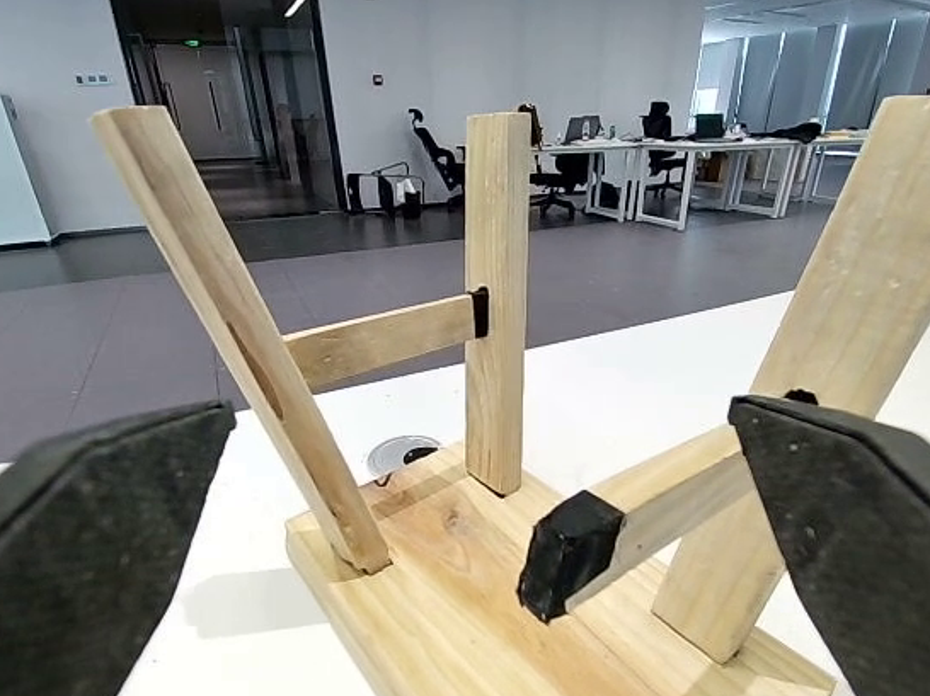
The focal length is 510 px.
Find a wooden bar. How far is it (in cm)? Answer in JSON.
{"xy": [140, 138], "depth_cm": 16.8}
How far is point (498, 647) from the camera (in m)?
0.224
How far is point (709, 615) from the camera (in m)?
0.218
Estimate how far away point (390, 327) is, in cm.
25.2
